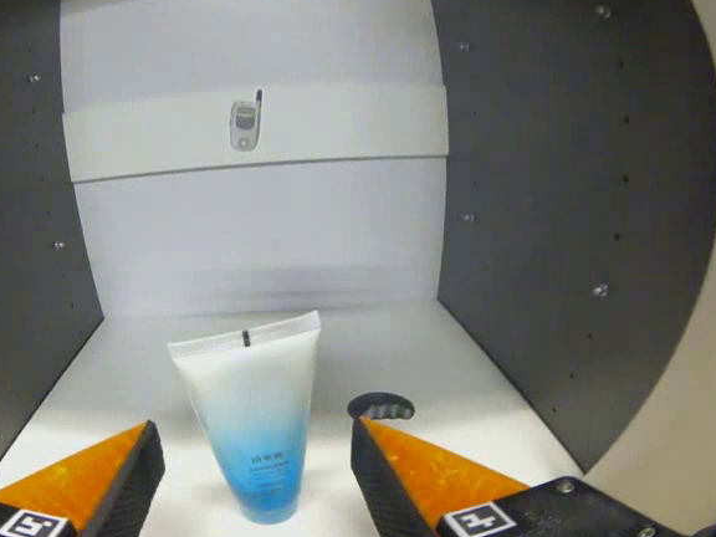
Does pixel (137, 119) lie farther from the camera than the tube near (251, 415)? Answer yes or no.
Yes.
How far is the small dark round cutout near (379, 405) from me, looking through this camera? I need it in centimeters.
Approximately 26.4 cm.
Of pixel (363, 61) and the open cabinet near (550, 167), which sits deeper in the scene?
Pixel (363, 61).
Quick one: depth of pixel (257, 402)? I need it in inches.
Approximately 4.9 in.
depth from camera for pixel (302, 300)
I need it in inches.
Approximately 15.3 in.
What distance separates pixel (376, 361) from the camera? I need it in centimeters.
Approximately 31.5 cm.
